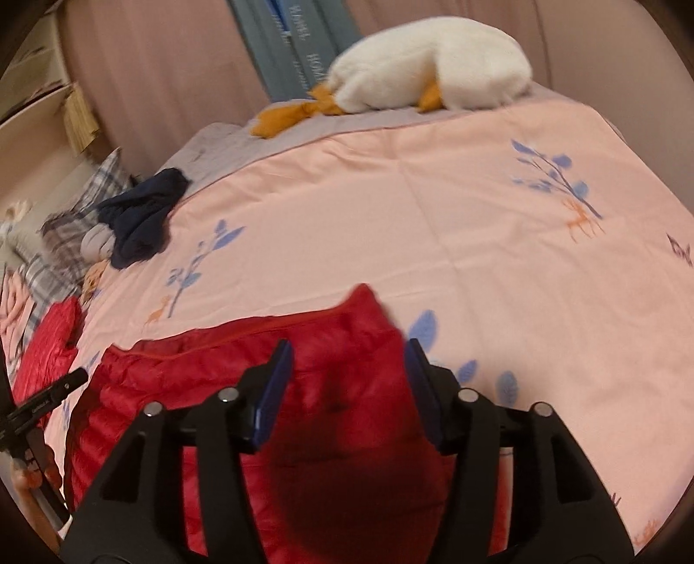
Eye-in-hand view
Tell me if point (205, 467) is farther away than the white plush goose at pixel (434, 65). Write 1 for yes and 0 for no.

0

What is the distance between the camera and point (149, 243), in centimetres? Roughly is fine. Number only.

49

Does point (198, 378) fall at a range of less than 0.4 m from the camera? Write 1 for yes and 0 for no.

1

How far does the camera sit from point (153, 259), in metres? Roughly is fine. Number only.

0.52

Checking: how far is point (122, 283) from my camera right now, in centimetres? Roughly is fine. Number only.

50

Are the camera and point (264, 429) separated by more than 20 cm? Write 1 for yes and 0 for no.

0

